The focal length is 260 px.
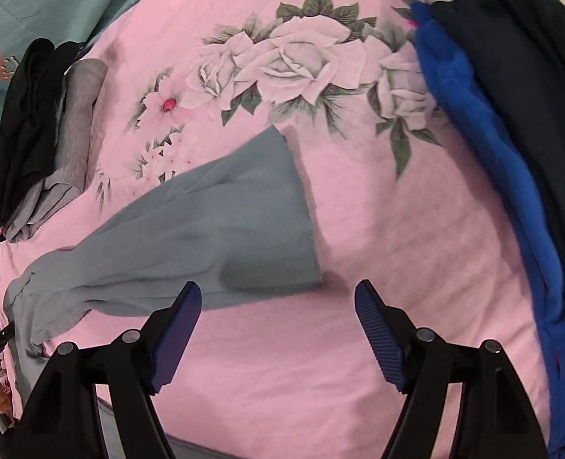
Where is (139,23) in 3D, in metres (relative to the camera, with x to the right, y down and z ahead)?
(-0.191, -0.271, 0.213)

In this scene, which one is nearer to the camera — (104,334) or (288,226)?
(288,226)

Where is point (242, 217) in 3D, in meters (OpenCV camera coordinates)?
(-0.023, -0.007, 0.144)

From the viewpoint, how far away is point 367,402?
111 millimetres

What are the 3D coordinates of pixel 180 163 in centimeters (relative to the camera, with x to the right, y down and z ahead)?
(-7.6, -4.9, 17.5)

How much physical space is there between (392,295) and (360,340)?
0.029m

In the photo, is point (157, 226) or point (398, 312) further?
point (157, 226)

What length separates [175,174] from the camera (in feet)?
0.574

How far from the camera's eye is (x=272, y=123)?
15.9cm

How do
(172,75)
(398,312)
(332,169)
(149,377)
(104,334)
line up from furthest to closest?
(172,75) > (104,334) > (332,169) > (398,312) > (149,377)

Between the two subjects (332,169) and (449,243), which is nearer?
(449,243)

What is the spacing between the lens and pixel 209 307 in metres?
0.147

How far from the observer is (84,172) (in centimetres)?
20.3

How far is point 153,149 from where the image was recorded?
0.186 metres

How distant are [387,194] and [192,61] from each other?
0.206 m

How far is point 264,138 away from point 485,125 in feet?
0.452

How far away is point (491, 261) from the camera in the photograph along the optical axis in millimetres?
109

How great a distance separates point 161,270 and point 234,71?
16.1 centimetres

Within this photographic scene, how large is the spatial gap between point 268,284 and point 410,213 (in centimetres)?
8.7

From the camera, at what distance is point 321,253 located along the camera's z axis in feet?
0.449

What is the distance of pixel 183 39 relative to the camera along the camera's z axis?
0.200 meters

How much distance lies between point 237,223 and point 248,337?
67 millimetres

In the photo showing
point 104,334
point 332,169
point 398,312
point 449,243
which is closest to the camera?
point 398,312
